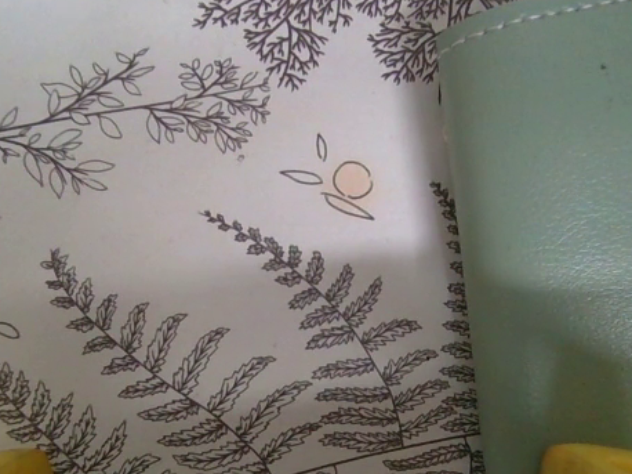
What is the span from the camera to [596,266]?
0.088 meters

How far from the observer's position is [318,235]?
10.1 centimetres

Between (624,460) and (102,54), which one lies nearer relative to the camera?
(624,460)

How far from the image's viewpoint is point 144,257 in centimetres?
9.7

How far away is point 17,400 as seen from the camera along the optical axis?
0.091m

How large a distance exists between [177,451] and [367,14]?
3.52 inches

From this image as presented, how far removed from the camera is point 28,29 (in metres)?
0.099

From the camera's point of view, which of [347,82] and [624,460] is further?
[347,82]

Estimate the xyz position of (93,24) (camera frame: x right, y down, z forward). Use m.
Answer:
(-0.041, -0.039, 0.100)

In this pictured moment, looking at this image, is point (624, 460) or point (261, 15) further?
point (261, 15)

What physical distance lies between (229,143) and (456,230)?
0.151 ft

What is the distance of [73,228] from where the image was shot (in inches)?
3.77

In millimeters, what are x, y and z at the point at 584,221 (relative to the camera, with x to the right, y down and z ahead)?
(44, -2, 88)

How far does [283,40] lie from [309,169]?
2.5 centimetres

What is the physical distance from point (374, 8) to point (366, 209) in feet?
0.129

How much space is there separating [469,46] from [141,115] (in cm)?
5.9

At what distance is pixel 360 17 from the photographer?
0.107 meters

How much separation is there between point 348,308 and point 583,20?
6.2 cm

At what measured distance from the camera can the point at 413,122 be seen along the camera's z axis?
0.346 ft

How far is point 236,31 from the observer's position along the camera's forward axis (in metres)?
0.103

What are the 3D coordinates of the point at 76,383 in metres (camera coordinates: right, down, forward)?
(-0.043, 0.026, 0.093)
